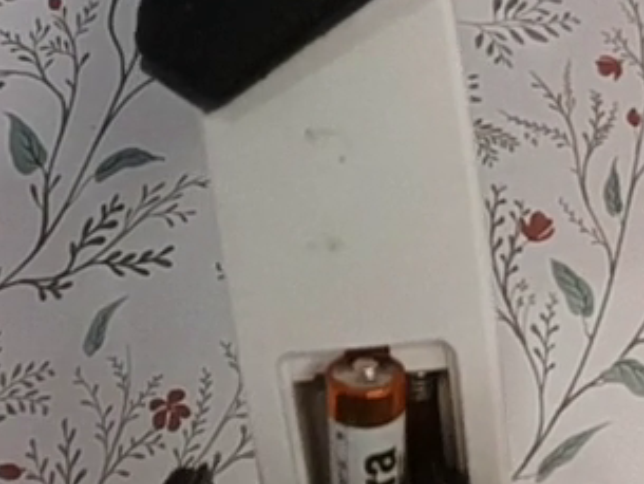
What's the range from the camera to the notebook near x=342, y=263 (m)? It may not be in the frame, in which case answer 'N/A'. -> N/A
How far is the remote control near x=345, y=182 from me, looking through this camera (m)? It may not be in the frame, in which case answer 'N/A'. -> 0.089
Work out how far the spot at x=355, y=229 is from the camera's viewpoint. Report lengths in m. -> 0.090
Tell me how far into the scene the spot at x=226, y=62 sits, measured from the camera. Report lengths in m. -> 0.086
